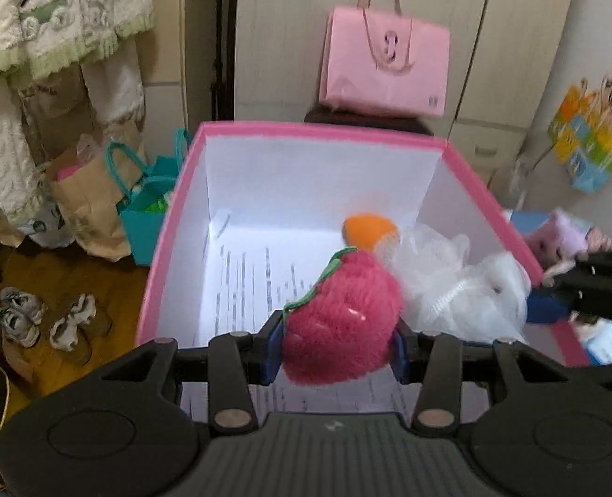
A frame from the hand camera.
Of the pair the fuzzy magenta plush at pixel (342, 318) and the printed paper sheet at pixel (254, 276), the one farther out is the printed paper sheet.
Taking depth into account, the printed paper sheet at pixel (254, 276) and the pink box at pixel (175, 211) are 11.8cm apart.
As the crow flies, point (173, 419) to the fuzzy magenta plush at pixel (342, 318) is 7.5cm.
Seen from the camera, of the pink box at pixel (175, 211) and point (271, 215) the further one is point (271, 215).
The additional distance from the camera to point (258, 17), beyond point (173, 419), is 68.6cm.
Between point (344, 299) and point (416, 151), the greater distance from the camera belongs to point (416, 151).
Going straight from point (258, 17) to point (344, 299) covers 88.0cm.
